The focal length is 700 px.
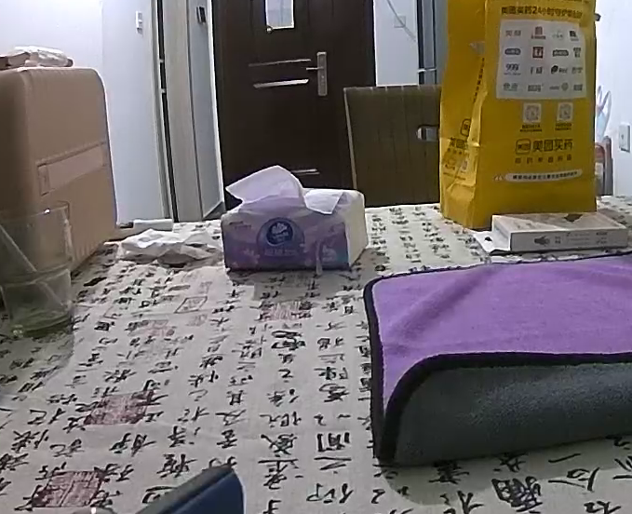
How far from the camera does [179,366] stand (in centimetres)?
48.8

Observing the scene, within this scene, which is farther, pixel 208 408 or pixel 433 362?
pixel 208 408

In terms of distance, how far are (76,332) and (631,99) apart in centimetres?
199.4

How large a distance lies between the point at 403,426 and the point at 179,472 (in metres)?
0.121

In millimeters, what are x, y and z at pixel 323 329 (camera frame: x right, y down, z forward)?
(5, 55, 536)

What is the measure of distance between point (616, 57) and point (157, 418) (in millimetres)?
2204

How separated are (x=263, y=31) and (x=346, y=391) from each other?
15.600 feet

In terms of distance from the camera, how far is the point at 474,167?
804 mm

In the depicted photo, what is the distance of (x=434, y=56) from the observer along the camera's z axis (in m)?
3.306

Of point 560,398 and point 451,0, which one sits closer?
point 560,398

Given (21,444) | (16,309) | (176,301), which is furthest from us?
(176,301)

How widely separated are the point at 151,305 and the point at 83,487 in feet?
1.015

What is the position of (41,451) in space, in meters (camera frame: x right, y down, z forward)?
(-0.167, 0.109, 0.380)

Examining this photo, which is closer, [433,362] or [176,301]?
[433,362]

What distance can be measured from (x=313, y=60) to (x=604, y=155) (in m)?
2.978

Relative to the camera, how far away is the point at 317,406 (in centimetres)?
40.6

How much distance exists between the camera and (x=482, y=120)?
781 millimetres

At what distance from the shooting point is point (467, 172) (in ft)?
2.699

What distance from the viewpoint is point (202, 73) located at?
4783 millimetres

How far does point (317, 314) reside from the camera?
1.872ft

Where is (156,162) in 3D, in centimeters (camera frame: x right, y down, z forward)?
(-89.5, -52.3, 378.7)

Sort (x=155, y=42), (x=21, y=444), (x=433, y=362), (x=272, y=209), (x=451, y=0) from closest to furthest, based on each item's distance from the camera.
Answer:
(x=433, y=362), (x=21, y=444), (x=272, y=209), (x=451, y=0), (x=155, y=42)

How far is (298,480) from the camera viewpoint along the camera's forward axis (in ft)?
1.082
